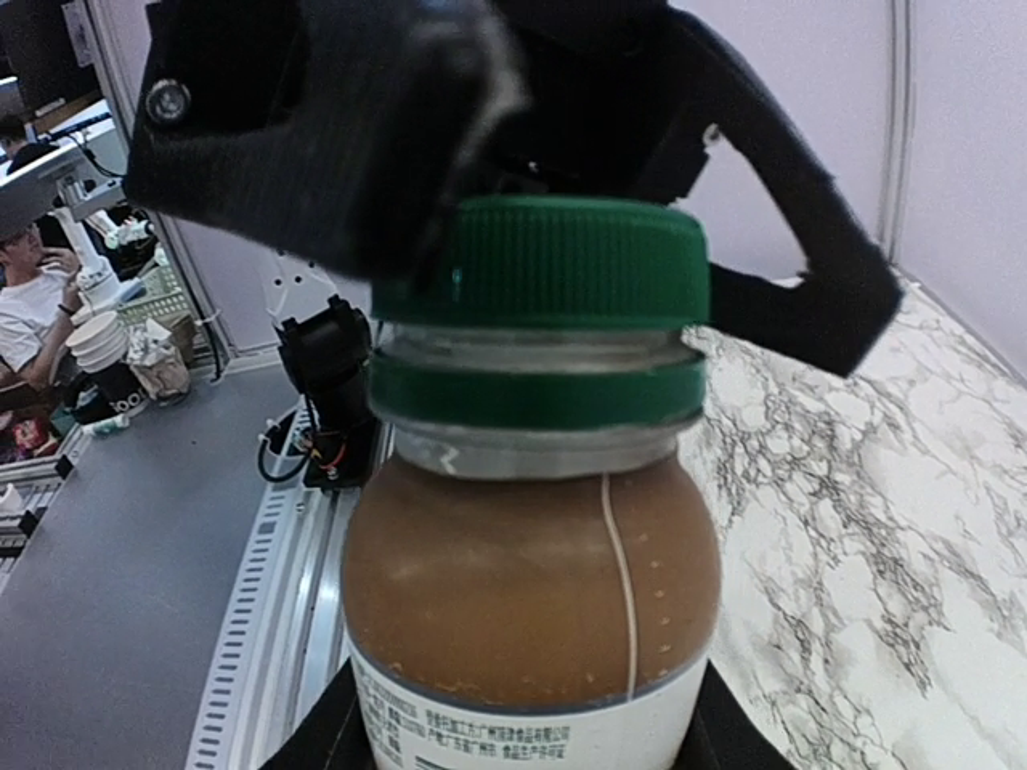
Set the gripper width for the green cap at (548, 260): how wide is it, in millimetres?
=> around 12 mm
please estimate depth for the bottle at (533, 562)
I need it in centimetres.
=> around 5.1 cm
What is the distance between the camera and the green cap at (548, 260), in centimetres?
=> around 4.9 cm
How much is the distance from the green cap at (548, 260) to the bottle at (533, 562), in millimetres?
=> around 28 mm
